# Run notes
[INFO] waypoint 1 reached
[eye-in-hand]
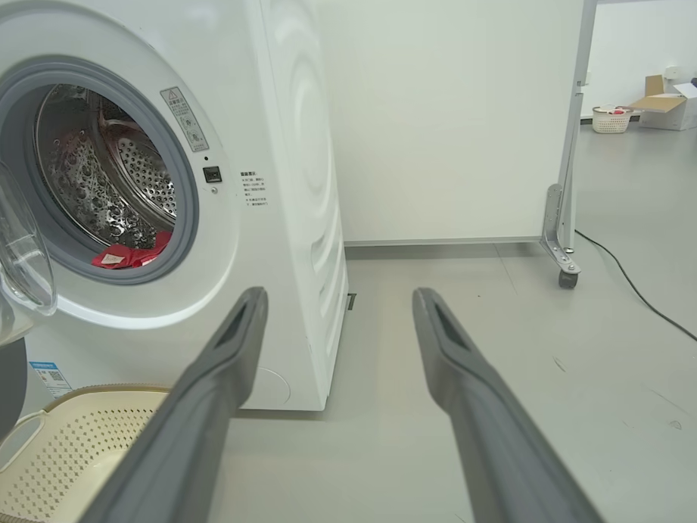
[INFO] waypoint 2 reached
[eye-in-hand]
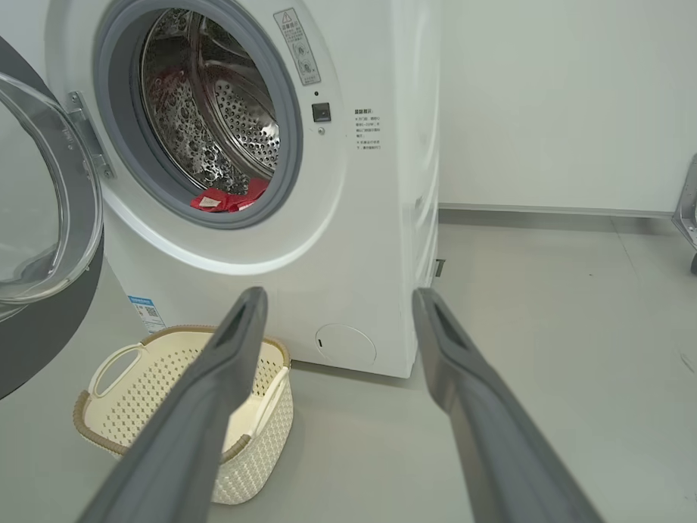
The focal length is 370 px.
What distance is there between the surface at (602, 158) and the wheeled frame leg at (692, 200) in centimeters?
About 21.7 centimeters.
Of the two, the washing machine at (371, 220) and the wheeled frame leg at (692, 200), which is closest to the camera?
The washing machine is closer.
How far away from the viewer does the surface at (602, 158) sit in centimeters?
The camera is 86.5 centimeters from the surface at (602, 158).
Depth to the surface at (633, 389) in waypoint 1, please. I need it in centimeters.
Its depth is about 63.7 centimeters.
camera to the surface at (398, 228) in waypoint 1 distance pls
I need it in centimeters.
The surface at (398, 228) in waypoint 1 sits about 106.8 centimeters away.
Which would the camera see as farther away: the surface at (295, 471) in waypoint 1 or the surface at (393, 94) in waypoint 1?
The surface at (393, 94) in waypoint 1 is deeper.
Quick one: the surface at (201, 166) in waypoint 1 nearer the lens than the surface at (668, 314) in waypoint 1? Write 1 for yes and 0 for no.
1
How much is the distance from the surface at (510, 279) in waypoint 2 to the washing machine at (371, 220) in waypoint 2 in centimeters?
I get 52.3 centimeters.
